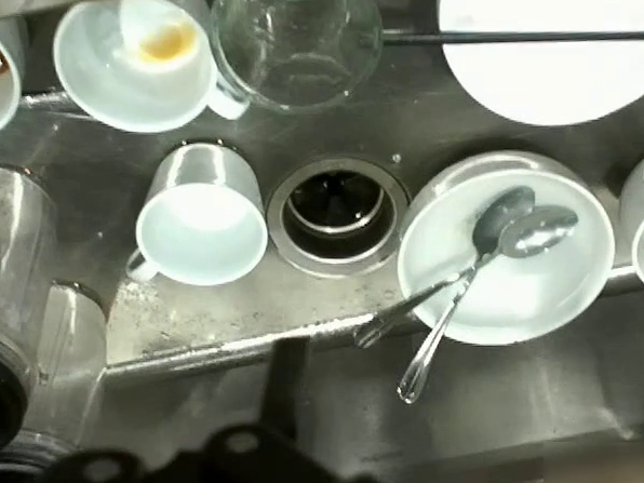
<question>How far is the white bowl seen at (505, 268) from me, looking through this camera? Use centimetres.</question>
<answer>approx. 64.6cm</answer>
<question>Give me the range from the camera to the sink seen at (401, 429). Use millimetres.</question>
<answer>approx. 630mm</answer>
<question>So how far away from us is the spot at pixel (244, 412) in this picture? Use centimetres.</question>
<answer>approx. 69.7cm</answer>
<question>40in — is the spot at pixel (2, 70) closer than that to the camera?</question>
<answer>yep</answer>
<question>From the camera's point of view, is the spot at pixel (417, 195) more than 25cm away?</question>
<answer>yep</answer>
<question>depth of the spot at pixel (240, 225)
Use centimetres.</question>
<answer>approx. 57.7cm</answer>
